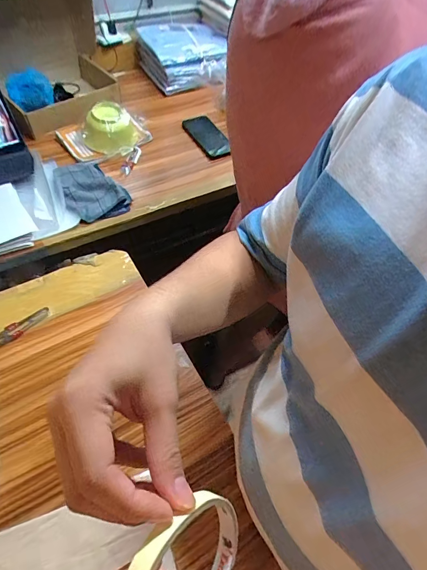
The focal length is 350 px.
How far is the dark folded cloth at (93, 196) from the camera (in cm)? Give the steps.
Opposite edges: (63, 196), (131, 196)
Physical size ≈ 15.4 cm
Apparent size = 131 - 63 = 68 px
Depth = focal length × physical size / apparent size = 350 × 15.4 / 68 = 79.3 cm
